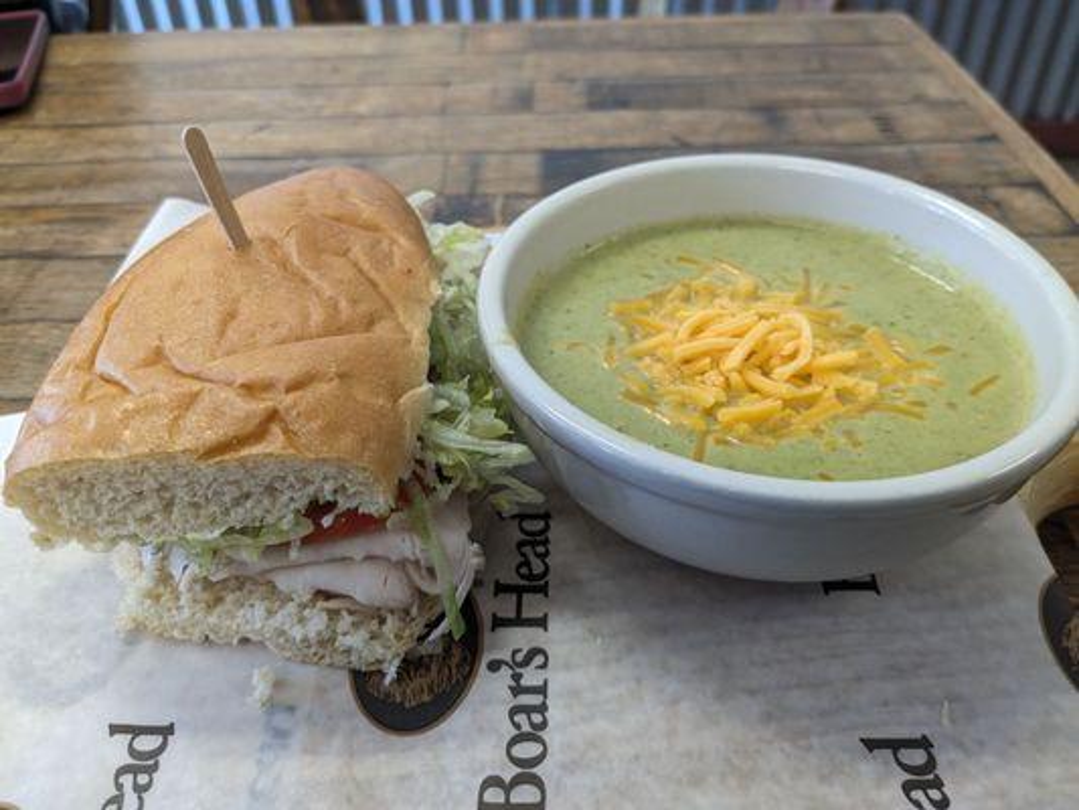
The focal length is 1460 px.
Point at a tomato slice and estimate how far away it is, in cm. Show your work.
Location: (339, 523)
Opposite edges: (300, 539), (385, 521)
Apparent span = √((385 - 300)² + (539 - 521)²) = 87 px
Actual span ≈ 2.1 cm
Distance from the camera = focal length · actual span / apparent span = 1460 · 2.1 / 87 = 35.2 cm
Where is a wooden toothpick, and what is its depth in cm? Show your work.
Location: (215, 187)
Opposite edges: (187, 128), (241, 250)
Apparent span = √((241 - 187)² + (250 - 128)²) = 133 px
Actual span ≈ 3.3 cm
Distance from the camera = focal length · actual span / apparent span = 1460 · 3.3 / 133 = 36.2 cm
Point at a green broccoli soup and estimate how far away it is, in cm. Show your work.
Location: (780, 349)
Opposite edges: (525, 312), (1031, 381)
Apparent span = √((1031 - 525)² + (381 - 312)²) = 511 px
Actual span ≈ 12.8 cm
Distance from the camera = focal length · actual span / apparent span = 1460 · 12.8 / 511 = 36.6 cm
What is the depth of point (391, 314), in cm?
37.0
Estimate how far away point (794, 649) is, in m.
0.347
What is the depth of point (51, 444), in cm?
33.2
